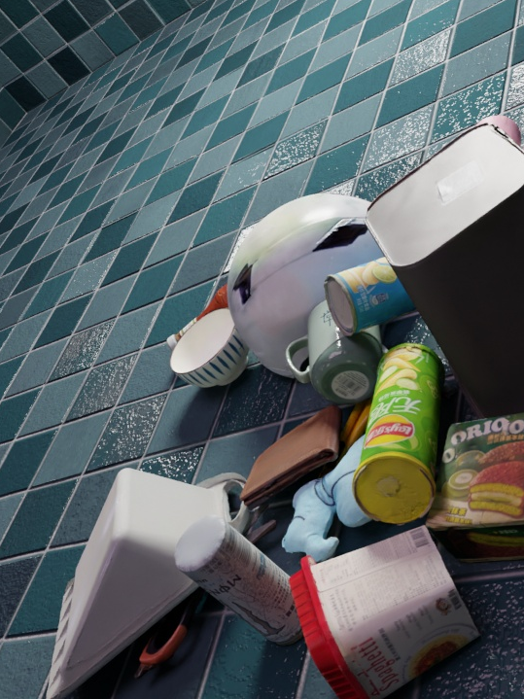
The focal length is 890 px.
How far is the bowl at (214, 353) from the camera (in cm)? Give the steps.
Opposite edges: (212, 311), (212, 387)
True span parallel to the image plane ~ 10.5 cm
Span in pixels = 387 - 311 = 76 px
Distance = focal length * true span / span in pixels = 890 * 10.5 / 76 = 123.0 cm
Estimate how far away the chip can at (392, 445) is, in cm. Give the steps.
Opposite edges: (403, 343), (392, 524)
True span parallel to the image plane ~ 17.3 cm
Span in pixels = sqrt((403 - 392)**2 + (524 - 343)**2) = 181 px
Distance = focal length * true span / span in pixels = 890 * 17.3 / 181 = 85.1 cm
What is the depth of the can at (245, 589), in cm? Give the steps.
Opposite edges: (181, 536), (301, 636)
True span parallel to the image plane ~ 14.5 cm
Span in pixels = sqrt((301 - 181)**2 + (636 - 536)**2) = 156 px
Distance = focal length * true span / span in pixels = 890 * 14.5 / 156 = 82.7 cm
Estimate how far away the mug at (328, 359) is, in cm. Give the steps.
Opposite edges: (287, 346), (373, 390)
True span parallel to the image plane ~ 11.0 cm
Span in pixels = sqrt((373 - 287)**2 + (390 - 346)**2) = 97 px
Distance = focal length * true span / span in pixels = 890 * 11.0 / 97 = 100.9 cm
